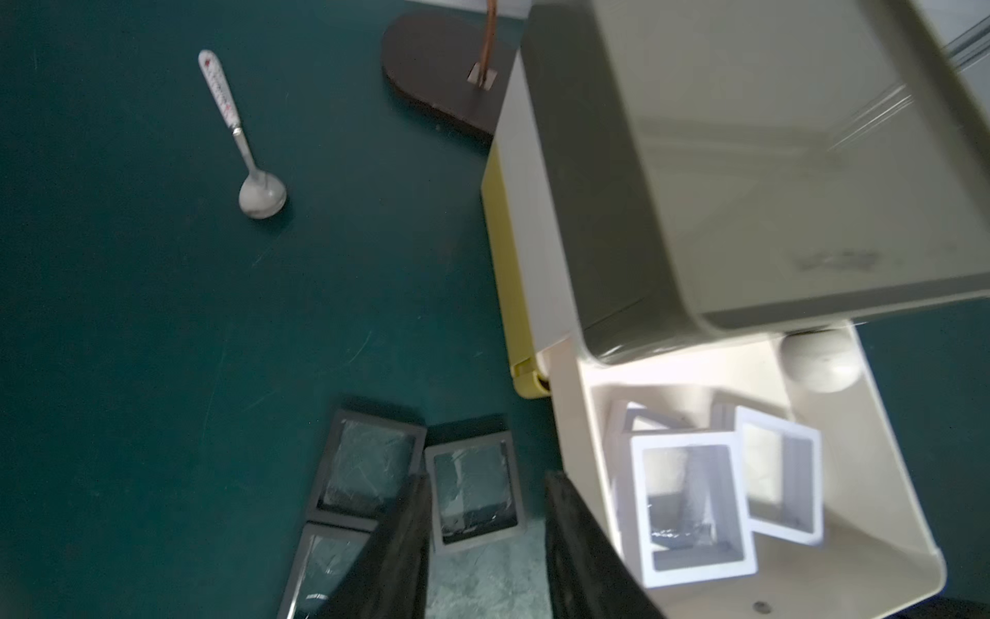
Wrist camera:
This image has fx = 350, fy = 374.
distance, fingertips to the whole spoon at 262,197: 30.3 cm
